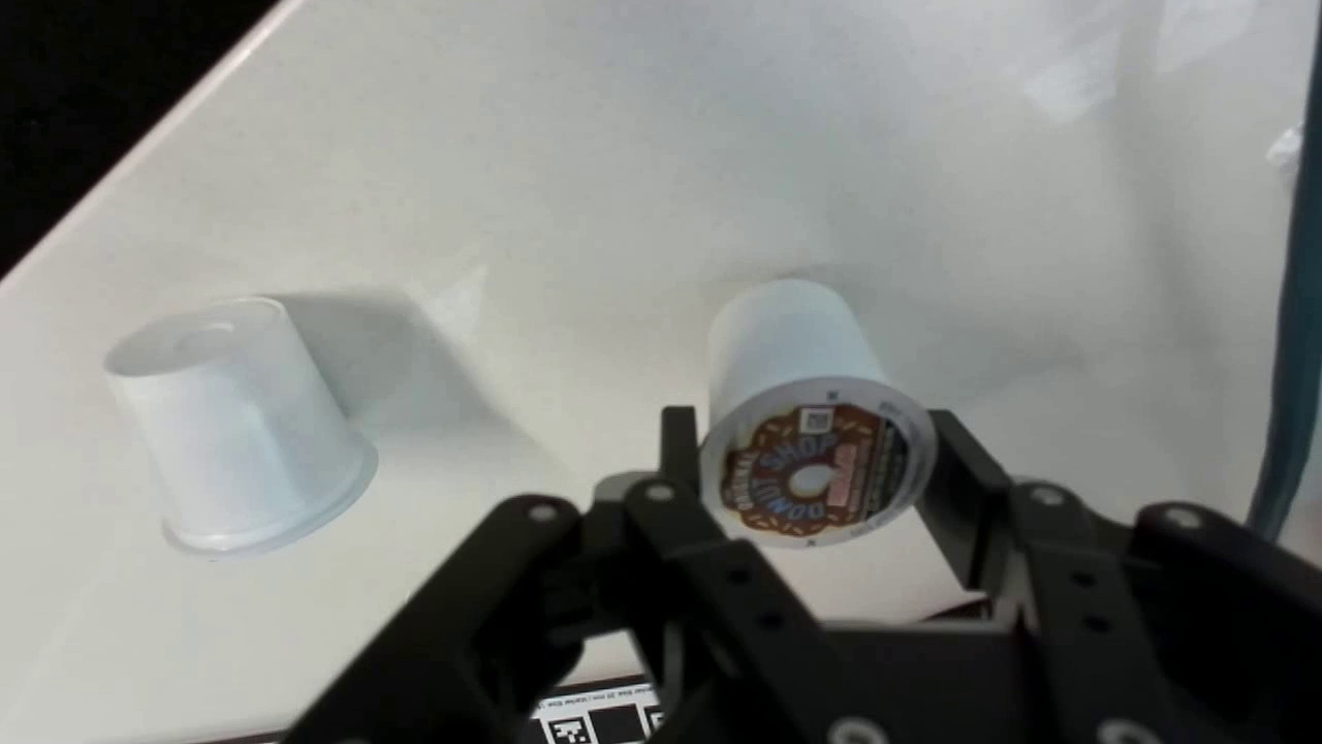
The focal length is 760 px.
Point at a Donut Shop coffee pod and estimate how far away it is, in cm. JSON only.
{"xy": [819, 447], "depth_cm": 15.3}
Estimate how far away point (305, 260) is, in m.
0.171
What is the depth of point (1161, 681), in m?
0.076
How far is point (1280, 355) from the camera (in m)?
0.160
